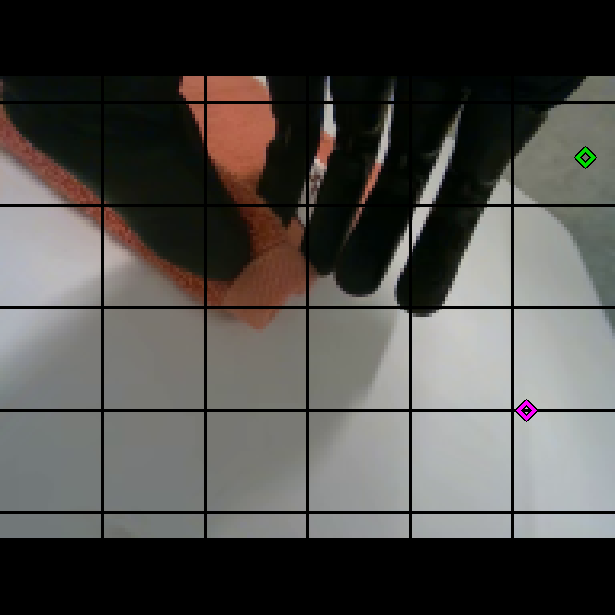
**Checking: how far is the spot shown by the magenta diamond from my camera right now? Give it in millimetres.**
256 mm or so.

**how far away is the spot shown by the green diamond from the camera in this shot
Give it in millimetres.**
It's 534 mm away.

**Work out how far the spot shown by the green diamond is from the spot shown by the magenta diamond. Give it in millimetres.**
That's roughly 468 mm.

